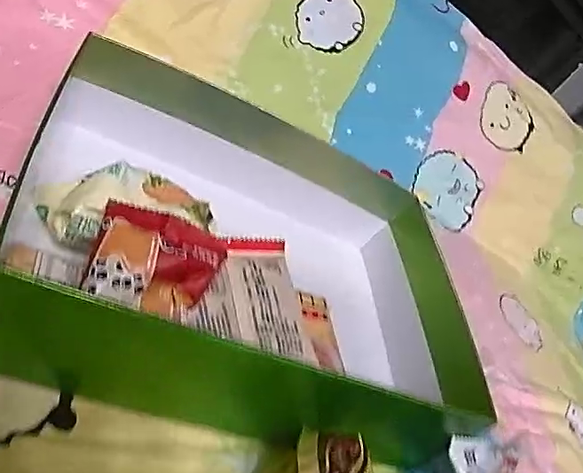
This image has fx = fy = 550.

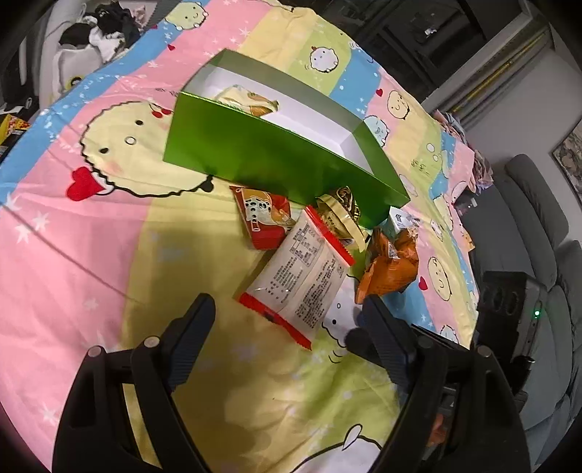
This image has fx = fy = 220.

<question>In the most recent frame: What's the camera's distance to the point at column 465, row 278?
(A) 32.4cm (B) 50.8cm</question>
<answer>B</answer>
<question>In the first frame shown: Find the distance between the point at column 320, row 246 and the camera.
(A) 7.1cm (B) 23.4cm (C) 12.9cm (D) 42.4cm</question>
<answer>D</answer>
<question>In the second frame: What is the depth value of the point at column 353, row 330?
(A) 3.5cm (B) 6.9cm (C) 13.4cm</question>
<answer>C</answer>
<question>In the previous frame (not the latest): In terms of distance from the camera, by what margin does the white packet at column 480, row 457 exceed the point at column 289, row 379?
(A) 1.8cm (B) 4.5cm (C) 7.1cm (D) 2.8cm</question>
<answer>C</answer>
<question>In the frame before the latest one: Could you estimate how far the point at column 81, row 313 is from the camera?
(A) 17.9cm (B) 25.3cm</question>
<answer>A</answer>
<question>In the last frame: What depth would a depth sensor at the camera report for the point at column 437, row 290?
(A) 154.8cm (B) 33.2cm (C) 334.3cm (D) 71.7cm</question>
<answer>B</answer>
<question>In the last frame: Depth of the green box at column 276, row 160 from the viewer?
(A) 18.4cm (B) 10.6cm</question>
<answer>A</answer>
